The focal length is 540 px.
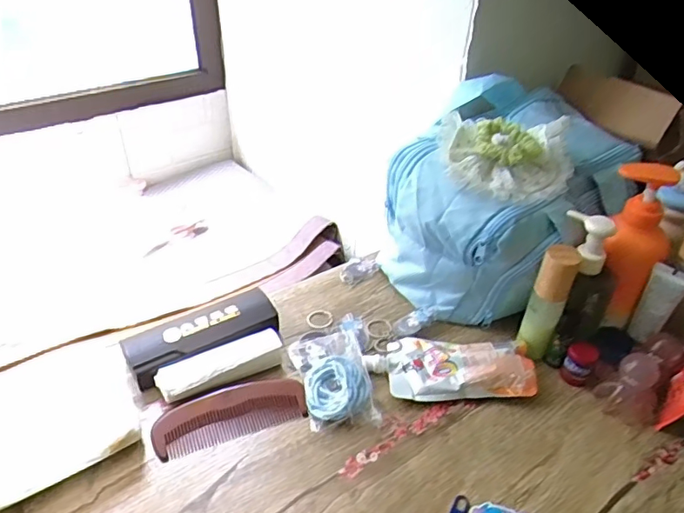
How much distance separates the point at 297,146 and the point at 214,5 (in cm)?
36.0

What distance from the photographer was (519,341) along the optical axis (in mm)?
583

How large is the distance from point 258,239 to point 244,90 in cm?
37.0

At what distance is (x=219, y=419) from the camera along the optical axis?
20.55 inches

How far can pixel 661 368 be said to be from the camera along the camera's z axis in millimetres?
529

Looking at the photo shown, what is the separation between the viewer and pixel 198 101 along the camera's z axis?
50.22 inches

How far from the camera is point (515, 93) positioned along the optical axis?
2.193 feet

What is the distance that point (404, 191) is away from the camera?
59.8 centimetres

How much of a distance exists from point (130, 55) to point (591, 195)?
1010 millimetres

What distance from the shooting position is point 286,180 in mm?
1218

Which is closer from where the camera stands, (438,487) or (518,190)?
(438,487)

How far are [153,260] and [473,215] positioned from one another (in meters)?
0.674

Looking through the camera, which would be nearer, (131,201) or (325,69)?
(325,69)

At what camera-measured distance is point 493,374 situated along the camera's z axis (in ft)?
1.822

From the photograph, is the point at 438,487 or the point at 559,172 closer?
the point at 438,487

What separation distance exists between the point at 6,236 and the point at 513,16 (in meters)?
0.942

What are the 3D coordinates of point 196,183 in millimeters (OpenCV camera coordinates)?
(-343, -171, 1282)

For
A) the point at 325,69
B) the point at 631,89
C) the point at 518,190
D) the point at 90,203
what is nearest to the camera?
the point at 518,190

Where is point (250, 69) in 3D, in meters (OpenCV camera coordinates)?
(-0.200, -0.406, 1.186)

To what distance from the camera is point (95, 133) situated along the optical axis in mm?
1137

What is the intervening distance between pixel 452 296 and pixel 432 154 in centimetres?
16.4

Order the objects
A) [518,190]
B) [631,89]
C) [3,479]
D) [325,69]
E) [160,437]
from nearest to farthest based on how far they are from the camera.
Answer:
1. [3,479]
2. [160,437]
3. [518,190]
4. [631,89]
5. [325,69]

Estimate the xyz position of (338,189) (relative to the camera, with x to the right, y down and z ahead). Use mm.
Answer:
(-6, -132, 1081)
